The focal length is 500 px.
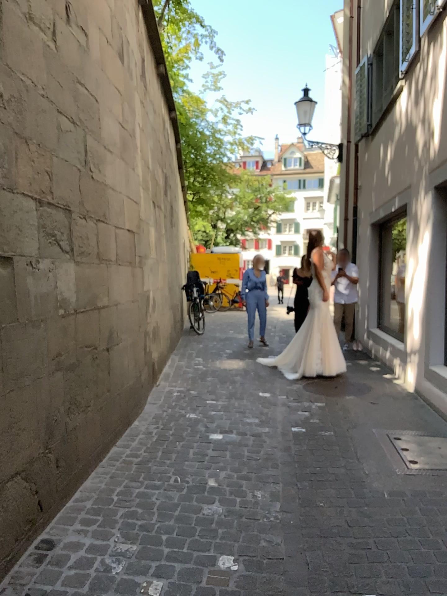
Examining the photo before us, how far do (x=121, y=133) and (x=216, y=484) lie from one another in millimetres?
2876

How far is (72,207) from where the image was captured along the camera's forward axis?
2.97 meters

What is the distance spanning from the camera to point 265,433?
12.9ft

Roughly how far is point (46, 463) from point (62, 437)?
0.71 ft

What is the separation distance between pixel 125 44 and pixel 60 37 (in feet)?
5.92

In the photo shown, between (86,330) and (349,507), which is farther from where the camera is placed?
(86,330)

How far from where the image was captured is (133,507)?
2678 mm

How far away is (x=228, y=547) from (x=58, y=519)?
0.88 metres

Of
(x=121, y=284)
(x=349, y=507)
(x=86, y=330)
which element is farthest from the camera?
(x=121, y=284)

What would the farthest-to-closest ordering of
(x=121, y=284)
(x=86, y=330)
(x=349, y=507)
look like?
(x=121, y=284) → (x=86, y=330) → (x=349, y=507)

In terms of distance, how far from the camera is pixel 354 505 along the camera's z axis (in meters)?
2.75

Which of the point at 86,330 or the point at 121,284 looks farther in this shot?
the point at 121,284

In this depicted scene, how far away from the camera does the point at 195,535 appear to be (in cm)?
243

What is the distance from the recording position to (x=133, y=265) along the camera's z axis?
14.2ft

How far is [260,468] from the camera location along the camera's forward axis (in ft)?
10.6

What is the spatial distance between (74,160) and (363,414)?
313 centimetres

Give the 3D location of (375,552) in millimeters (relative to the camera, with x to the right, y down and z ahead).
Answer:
(692, 1176, 2309)

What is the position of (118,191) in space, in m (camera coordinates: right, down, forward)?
(-0.84, -0.84, 4.00)

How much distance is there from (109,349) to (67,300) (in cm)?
85

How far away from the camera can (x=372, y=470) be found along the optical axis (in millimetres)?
3191

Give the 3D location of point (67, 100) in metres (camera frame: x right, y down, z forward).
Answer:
(-0.93, -1.16, 2.97)

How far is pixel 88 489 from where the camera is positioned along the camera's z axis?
288cm

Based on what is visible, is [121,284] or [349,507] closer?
[349,507]
